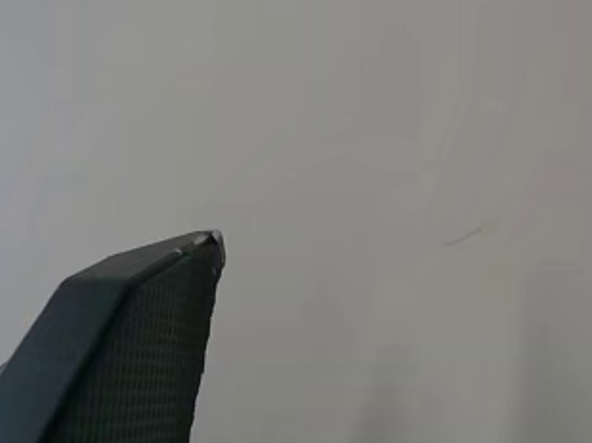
(1) Depth to the spot at 77,331, please.
Solution: 72 mm
(2) Depth to the spot at 556,228, please.
Solution: 166 mm
(3) Depth to the spot at 174,317, please.
Solution: 88 mm
(4) Depth to the spot at 319,379, please.
Solution: 152 mm
(5) Depth to the spot at 29,386, please.
Solution: 67 mm
